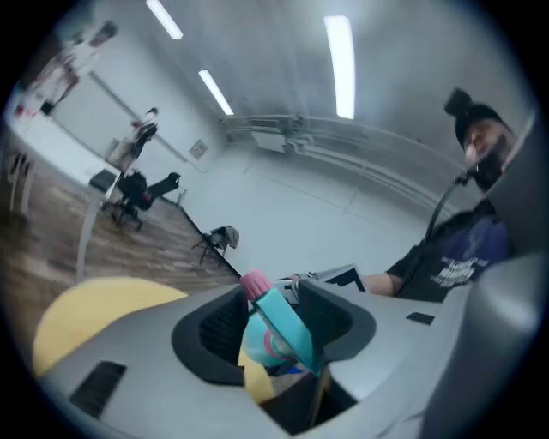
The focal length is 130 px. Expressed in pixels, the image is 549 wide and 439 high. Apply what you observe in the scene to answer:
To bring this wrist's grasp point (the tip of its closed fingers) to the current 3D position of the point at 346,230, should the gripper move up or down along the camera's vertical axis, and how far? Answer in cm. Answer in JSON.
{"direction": "down", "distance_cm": 18.7}

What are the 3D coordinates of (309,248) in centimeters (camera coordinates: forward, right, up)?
(243.1, 65.4, -59.3)

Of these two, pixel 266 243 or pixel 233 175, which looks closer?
pixel 266 243

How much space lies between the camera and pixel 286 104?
7.676 feet

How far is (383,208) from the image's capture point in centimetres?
216.7

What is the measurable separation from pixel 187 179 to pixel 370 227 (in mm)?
5791

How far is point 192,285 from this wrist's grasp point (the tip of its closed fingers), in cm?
206.1

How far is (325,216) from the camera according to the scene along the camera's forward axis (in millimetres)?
2534

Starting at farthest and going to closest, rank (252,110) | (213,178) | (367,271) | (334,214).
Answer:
(213,178)
(252,110)
(334,214)
(367,271)

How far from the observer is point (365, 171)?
6.662 ft

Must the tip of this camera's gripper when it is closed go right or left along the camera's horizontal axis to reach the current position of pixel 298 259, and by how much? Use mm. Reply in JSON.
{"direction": "right", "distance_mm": 431}

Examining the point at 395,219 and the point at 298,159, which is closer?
the point at 395,219

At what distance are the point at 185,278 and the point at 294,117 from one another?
3261 mm

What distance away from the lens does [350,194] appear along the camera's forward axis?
2.502 metres

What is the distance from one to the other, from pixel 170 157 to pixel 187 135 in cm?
93.4

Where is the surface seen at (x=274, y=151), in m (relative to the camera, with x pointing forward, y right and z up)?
(3.719, -0.043, 2.039)

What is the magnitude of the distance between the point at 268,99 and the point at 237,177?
236.1 centimetres

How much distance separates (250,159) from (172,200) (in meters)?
3.301

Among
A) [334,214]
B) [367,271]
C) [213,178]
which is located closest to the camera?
[367,271]

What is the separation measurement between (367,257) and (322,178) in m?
1.927

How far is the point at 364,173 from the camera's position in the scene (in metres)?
2.098

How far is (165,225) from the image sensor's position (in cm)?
245.9

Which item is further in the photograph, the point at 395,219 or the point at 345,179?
the point at 345,179

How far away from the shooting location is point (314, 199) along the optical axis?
274.5cm

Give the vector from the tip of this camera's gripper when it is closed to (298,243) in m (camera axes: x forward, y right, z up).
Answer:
(2.430, 0.444, -0.455)

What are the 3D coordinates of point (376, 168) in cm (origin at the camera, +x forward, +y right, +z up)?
(184.4, 174.9, 85.8)

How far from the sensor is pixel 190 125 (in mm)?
3384
